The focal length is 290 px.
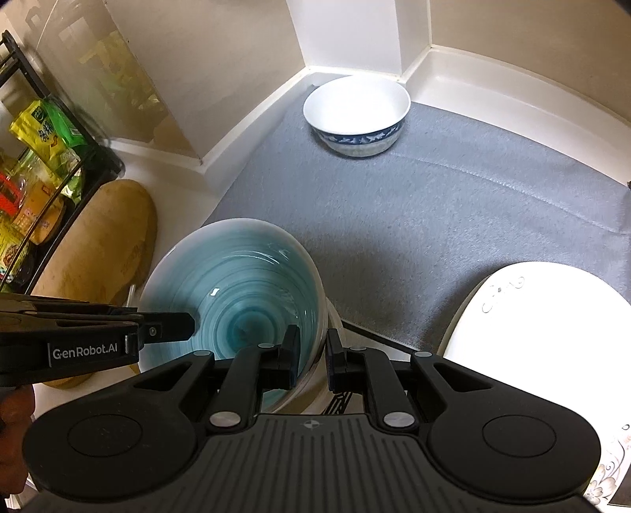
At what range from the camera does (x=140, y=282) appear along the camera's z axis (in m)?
0.314

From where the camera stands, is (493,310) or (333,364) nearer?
(333,364)

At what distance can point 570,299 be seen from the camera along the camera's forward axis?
176 millimetres

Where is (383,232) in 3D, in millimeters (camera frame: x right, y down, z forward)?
(64, -35, 276)

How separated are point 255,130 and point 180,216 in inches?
5.73

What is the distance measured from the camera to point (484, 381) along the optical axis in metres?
0.070

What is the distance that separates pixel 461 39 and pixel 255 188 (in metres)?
0.402

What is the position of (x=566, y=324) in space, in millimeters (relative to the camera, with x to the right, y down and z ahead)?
(207, 46, 177)

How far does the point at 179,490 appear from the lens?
35mm

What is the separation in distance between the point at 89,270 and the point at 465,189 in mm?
486

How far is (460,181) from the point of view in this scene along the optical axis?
28.2 cm

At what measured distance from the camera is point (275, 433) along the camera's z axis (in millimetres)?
54

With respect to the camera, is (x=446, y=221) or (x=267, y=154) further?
(x=267, y=154)

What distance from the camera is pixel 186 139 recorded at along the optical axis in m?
0.281

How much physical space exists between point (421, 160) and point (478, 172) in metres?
0.068

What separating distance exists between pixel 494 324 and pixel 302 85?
1.259 ft

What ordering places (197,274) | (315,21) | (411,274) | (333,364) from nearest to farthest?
(333,364) → (197,274) → (411,274) → (315,21)

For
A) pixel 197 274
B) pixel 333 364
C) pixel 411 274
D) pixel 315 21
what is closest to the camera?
pixel 333 364

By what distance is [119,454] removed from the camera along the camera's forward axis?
39 millimetres

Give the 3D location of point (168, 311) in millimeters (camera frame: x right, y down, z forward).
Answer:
(-92, 26, 169)

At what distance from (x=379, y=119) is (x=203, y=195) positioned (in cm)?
23.7

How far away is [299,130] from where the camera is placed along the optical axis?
351 mm

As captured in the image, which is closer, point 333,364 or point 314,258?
point 333,364
